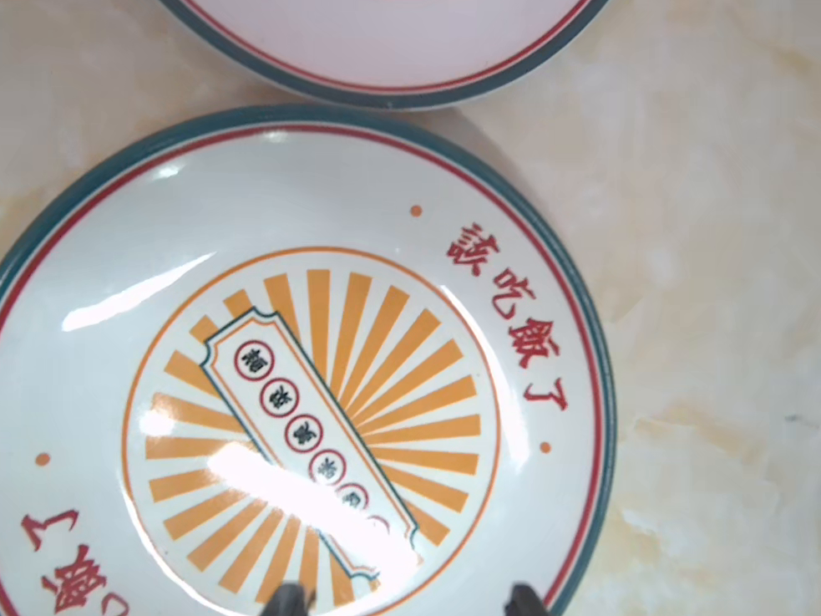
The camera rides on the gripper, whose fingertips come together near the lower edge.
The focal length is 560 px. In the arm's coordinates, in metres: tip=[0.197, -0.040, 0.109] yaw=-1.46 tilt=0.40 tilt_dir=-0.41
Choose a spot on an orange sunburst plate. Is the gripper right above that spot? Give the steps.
Orange sunburst plate: at (281, 439)
Going straight down, the gripper lands at: (342, 417)
Gap right in the image ≈ -0.021 m
Gap up in the image ≈ -0.006 m
Image right, in the arm's axes = (cos(yaw), sin(yaw)) = (cos(-1.46), sin(-1.46)) = (0.111, -0.994)
Image up, in the arm's axes = (-sin(yaw), cos(yaw)) = (0.994, 0.111)
Move = gap right × image right + gap up × image up = -0.021 × (0.111, -0.994) + (-0.006) × (0.994, 0.111) = (-0.008, 0.020) m
Goal = tip + move = (0.197, -0.040) + (-0.008, 0.020) = (0.189, -0.020) m
Length of the move = √((-0.008)² + 0.020²) = 0.022 m
Lined up (within 0.02 m)? 0.022 ≥ 0.02, so no
